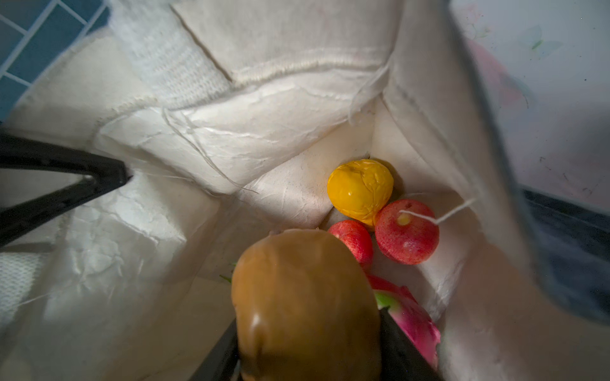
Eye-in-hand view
### How big is the gap between the gripper tips and the yellow fruit seen at [359, 188], in m?
0.147

